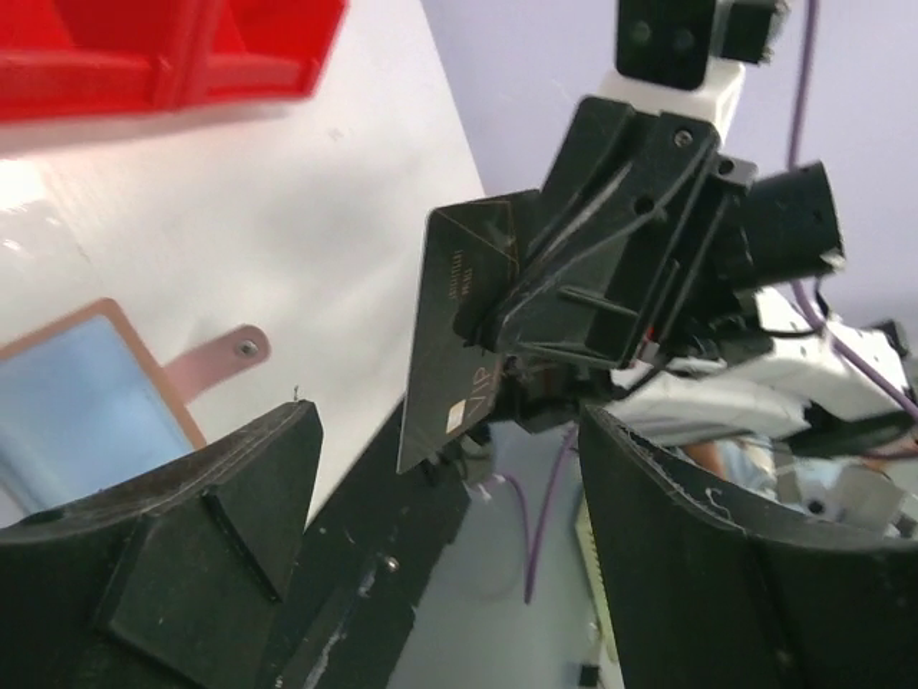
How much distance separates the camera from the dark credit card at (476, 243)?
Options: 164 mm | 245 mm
164 mm
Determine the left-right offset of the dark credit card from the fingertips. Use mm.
7 mm to the right
